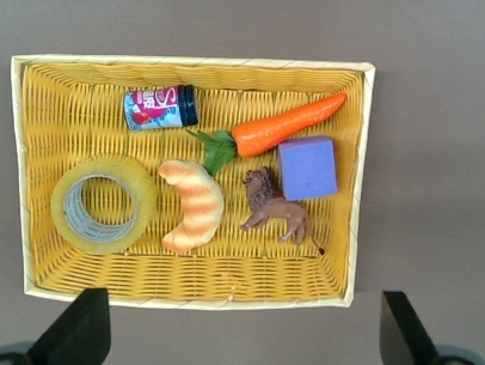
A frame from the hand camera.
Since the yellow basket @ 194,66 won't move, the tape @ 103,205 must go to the right in the image to meet it.
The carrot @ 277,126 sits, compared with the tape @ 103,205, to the right in the photo.
